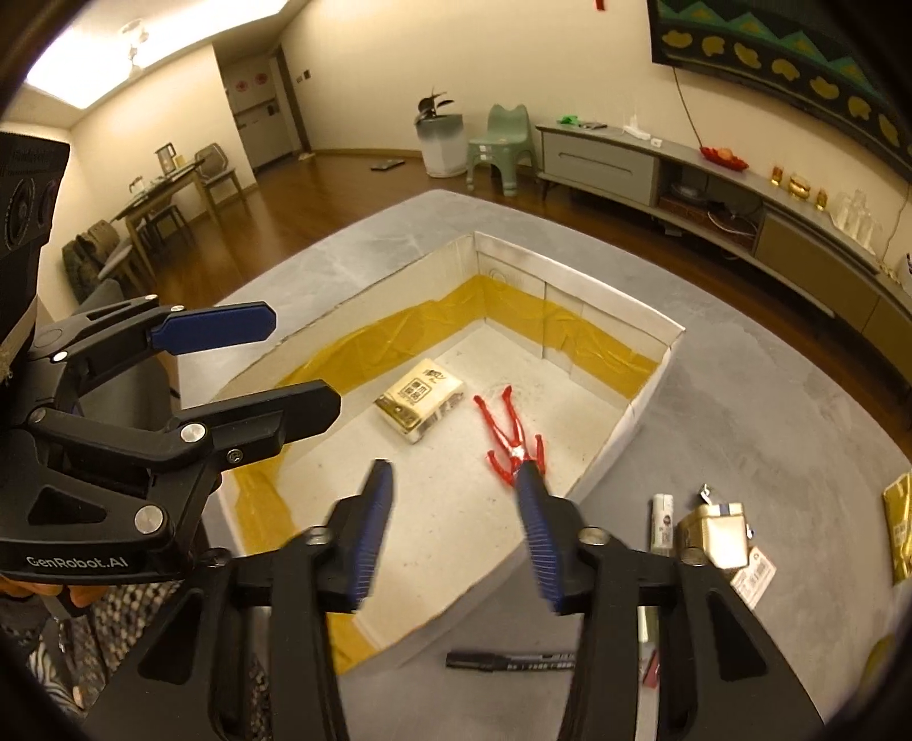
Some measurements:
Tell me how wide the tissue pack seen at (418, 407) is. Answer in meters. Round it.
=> Just about 0.07 m.
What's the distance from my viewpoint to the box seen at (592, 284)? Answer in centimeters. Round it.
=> I'd say 25 cm.
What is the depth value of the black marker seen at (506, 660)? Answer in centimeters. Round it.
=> I'd say 18 cm.
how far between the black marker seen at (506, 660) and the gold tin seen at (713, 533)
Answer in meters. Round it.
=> About 0.17 m apart.
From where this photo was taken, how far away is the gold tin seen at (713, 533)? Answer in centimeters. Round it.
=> The camera is 18 cm from the gold tin seen at (713, 533).
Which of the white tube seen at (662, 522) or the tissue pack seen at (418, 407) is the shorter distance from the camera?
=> The white tube is closer to the camera.
